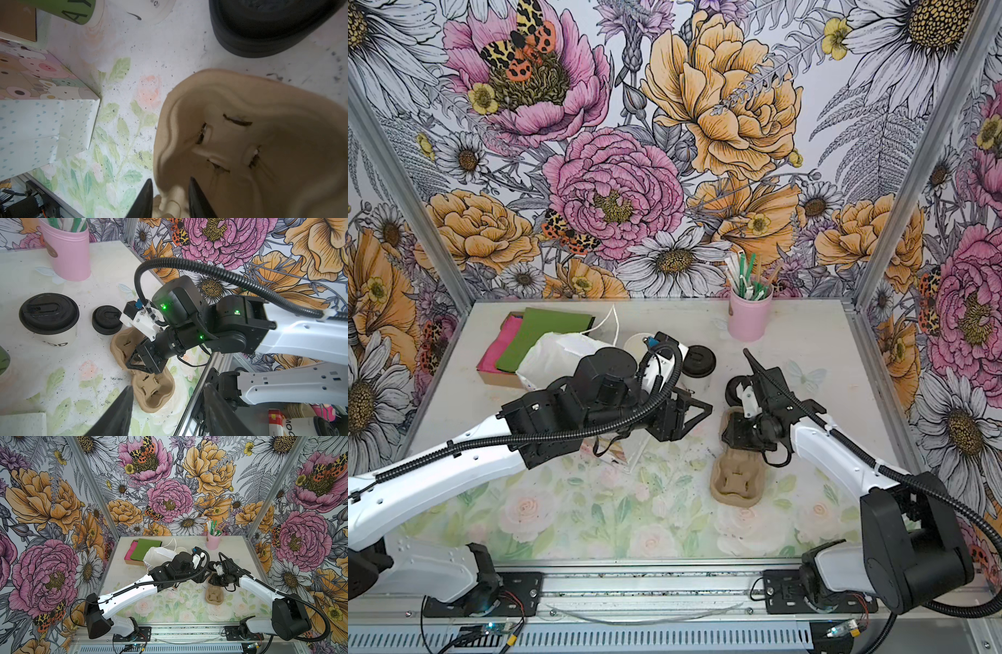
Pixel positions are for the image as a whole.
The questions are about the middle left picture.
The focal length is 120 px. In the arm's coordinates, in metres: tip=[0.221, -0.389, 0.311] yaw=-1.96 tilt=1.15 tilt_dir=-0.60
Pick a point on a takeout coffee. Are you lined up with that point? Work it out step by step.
Takeout coffee: at (49, 316)
Spot straight below the gripper: (117, 411)
Offset right in the image ≈ -0.173 m
Offset up in the image ≈ 0.134 m
Image right, in the arm's axes = (cos(yaw), sin(yaw)) = (cos(-1.96), sin(-1.96)) = (-0.379, -0.925)
Image up, in the arm's axes = (-sin(yaw), cos(yaw)) = (0.925, -0.379)
Move = offset right · image right + offset up · image up = -0.173 · (-0.379, -0.925) + 0.134 · (0.925, -0.379) = (0.190, 0.109) m
Target = tip + move = (0.221, -0.389) + (0.190, 0.109) = (0.411, -0.280) m
Length of the move = √(0.190² + 0.109²) = 0.219 m
Lined up (within 0.02 m)? 0.219 ≥ 0.02, so no
